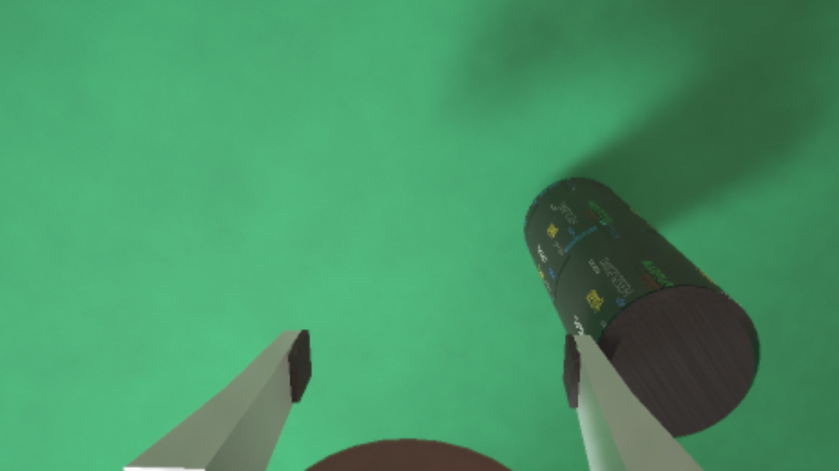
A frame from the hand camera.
<question>Does the hand's line of travel pass the can at a distance of 1 inch or less? Write 1 for yes and 0 for no.</question>
<answer>0</answer>
<question>Measure the sideways offset of point (124, 80) from the jaws.</question>
<answer>left by 6.0 inches</answer>
<question>Is point (763, 131) less than 5 inches from where the fingers end? Write 1 for yes and 0 for no.</question>
<answer>0</answer>
<question>fingertips to point (727, 444), full move in tool frame pls</question>
<answer>right by 6.4 inches, down by 5.8 inches and forward by 5.6 inches</answer>
<question>gripper pushed 7 inches where it points... still short of point (124, 80)? Write 1 for yes and 0 for no.</question>
<answer>0</answer>
